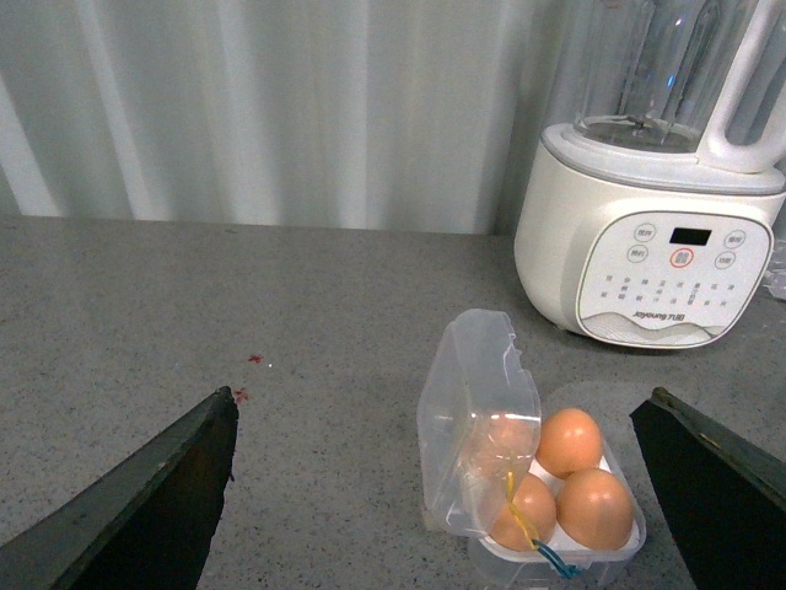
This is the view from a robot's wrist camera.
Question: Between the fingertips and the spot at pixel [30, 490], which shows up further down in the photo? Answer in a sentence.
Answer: In the photo, the spot at pixel [30, 490] appears further down.

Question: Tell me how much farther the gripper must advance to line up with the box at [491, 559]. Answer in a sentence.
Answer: The along-axis distance from the fingertips to the box at [491, 559] works out to 0.08 m.

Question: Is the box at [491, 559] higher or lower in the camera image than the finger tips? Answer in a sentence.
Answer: The box at [491, 559] is lower in the camera image.

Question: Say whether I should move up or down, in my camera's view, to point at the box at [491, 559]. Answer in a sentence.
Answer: For pointing at the box at [491, 559], the required shift in the wrist image is down.

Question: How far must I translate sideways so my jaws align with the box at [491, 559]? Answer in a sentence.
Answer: Measured sideways from the fingers, the position of the box at [491, 559] is 0.04 m to the right.

